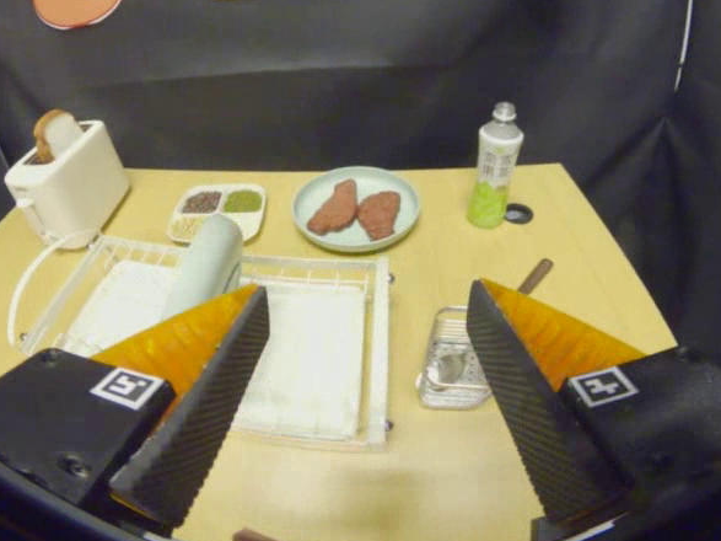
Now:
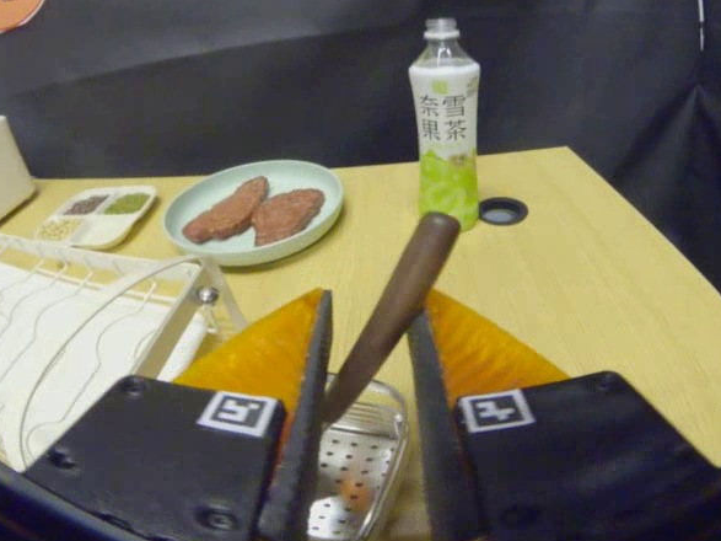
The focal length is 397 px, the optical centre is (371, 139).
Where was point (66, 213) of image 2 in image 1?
[186, 210]
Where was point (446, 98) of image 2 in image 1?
[502, 156]
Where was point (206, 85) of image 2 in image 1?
[288, 96]
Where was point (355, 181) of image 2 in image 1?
[417, 183]
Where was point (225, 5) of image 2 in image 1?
[306, 30]
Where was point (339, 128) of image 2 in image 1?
[393, 135]
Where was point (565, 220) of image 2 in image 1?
[556, 222]
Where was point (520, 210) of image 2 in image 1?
[528, 213]
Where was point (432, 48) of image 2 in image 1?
[496, 123]
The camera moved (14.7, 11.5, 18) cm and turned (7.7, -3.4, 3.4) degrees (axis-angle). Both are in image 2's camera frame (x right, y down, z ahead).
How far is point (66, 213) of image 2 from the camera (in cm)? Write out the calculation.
Match in image 1: (186, 210)
Lens distortion: too large to triangulate
Depth: about 42.1 cm
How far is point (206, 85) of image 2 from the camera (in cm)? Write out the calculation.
Match in image 1: (288, 96)
Lens distortion: too large to triangulate
Depth: about 59.9 cm
